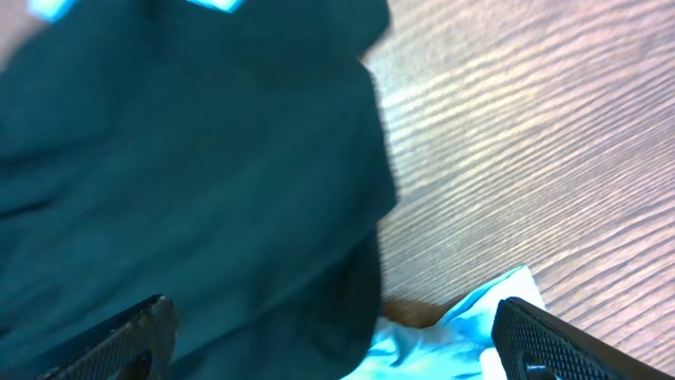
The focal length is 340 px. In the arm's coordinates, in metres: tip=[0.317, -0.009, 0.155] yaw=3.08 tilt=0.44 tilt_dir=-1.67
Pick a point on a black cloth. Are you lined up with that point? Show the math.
Black cloth: at (197, 185)
Spot straight below the gripper: (331, 236)
Offset right in the picture: about -0.100 m
Offset up in the picture: about 0.037 m
Picture right, in the arm's axes = (cos(yaw), sin(yaw)) = (cos(3.08), sin(3.08)) = (-0.998, 0.062)
Picture up, in the arm's axes = (-sin(yaw), cos(yaw)) = (-0.062, -0.998)
Move = offset right * picture right + offset up * picture up = -0.100 * (-0.998, 0.062) + 0.037 * (-0.062, -0.998) = (0.098, -0.043) m
New position = tip + move = (0.317, -0.009) + (0.098, -0.043) = (0.415, -0.052) m
Length of the move = sqrt(0.098^2 + (-0.043)^2) = 0.107 m
Lined up (within 0.02 m)? 0.107 >= 0.02, so no
